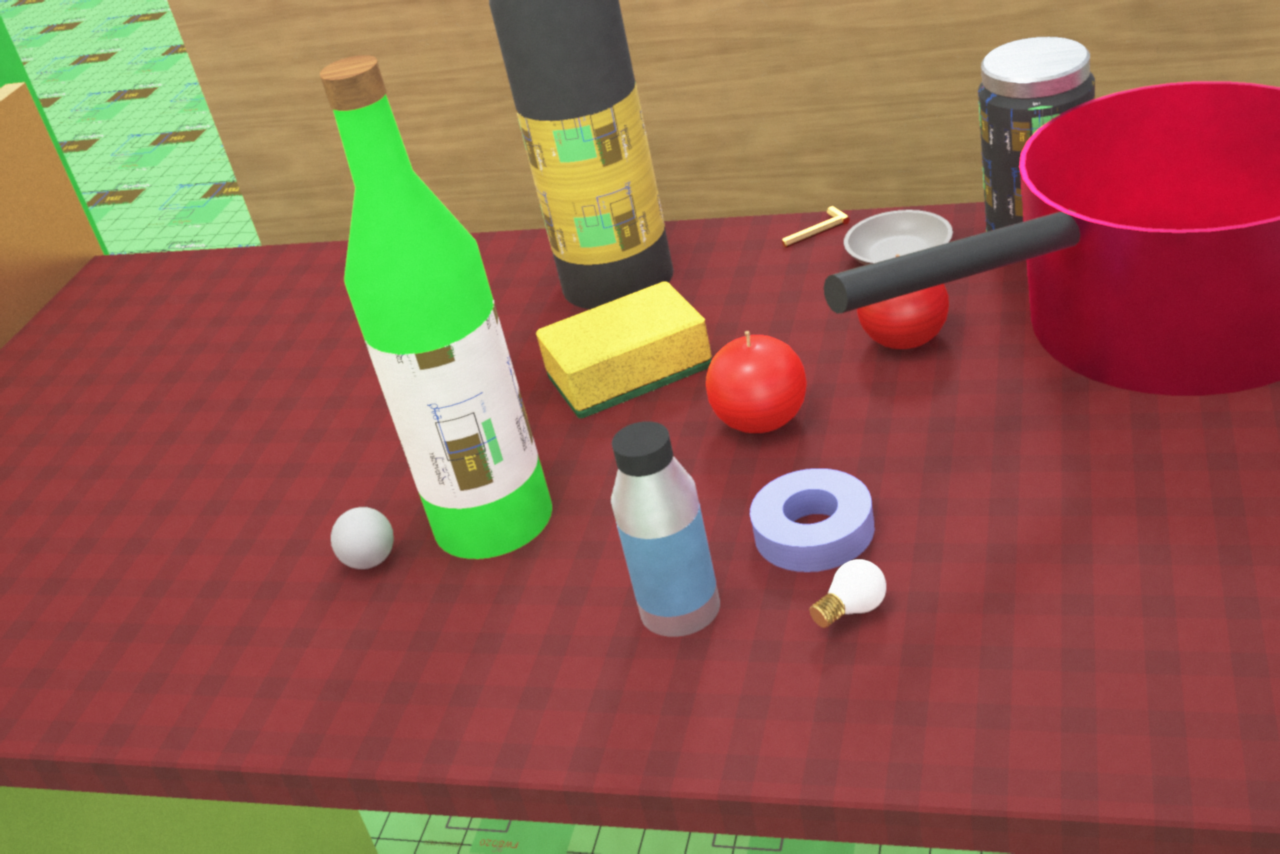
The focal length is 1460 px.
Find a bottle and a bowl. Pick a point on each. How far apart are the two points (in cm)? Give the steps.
Bottle: pixel (662, 533), depth ≈ 75.4 cm
Bowl: pixel (896, 235), depth ≈ 109.6 cm
Difference in the image plane ≈ 27.0 cm
Depth difference = 109.6 - 75.4 = 34.2 cm
Distance = √(difference in the image plane² + depth difference²) = √(27.0² + 34.2²) = 43.6 cm
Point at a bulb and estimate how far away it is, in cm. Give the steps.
Location: (850, 592)
Edges: (820, 626), (877, 568)
Apparent span = √((877 - 820)² + (626 - 568)²) = 81 px
True span ≈ 4.4 cm
Distance = focal length × true span / apparent span = 1460 × 4.4 / 81 = 79.3 cm
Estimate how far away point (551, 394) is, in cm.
101.7
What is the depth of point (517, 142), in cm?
151.2
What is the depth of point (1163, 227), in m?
1.023
